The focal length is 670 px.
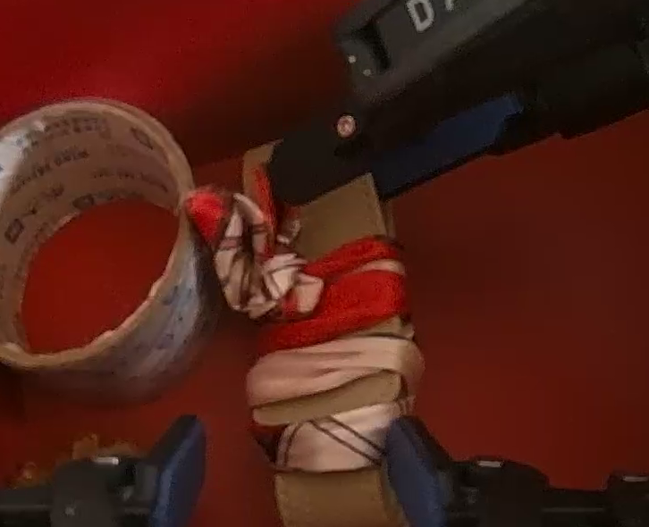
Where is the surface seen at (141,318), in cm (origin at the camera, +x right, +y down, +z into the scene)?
(-4.5, 1.4, 16.1)

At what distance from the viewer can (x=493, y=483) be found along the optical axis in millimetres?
97

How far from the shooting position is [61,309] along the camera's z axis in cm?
22.3

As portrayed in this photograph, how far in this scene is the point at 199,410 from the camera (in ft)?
0.679

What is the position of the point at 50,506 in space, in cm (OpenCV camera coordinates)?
(-4.2, 3.7, 9.1)

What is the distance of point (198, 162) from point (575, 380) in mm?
156

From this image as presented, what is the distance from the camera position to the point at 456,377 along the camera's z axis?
21.6 centimetres

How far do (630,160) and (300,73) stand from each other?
0.455 ft

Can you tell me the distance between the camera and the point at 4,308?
20.9cm

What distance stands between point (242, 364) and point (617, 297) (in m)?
0.135

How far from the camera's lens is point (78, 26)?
0.528 ft

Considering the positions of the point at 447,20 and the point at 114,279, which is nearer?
the point at 447,20

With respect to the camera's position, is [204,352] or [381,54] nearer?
[381,54]

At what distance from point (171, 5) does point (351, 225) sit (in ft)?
0.255

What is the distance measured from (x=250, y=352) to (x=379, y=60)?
0.126 meters

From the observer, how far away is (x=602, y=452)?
0.205 m

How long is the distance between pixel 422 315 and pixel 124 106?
0.118m

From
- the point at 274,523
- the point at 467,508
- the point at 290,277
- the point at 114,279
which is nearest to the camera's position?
the point at 467,508

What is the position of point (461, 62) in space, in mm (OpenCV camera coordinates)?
(23, -33, 105)

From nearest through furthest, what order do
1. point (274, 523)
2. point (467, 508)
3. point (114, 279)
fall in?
1. point (467, 508)
2. point (274, 523)
3. point (114, 279)

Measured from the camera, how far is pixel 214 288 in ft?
0.664

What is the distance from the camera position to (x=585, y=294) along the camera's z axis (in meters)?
0.226

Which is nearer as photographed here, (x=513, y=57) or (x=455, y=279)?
(x=513, y=57)
